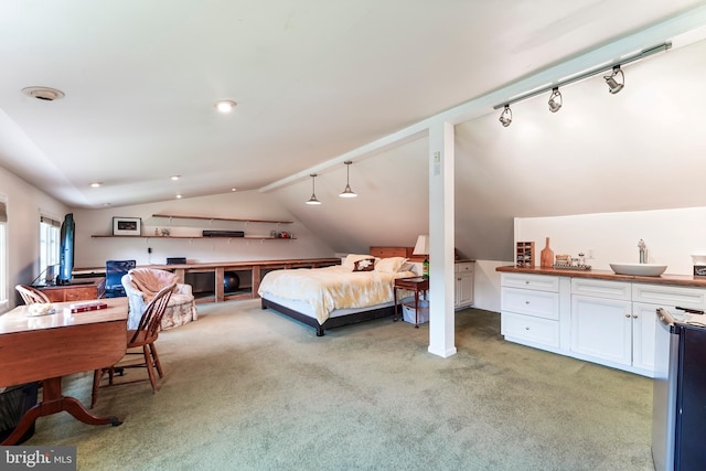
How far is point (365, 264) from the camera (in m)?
5.832
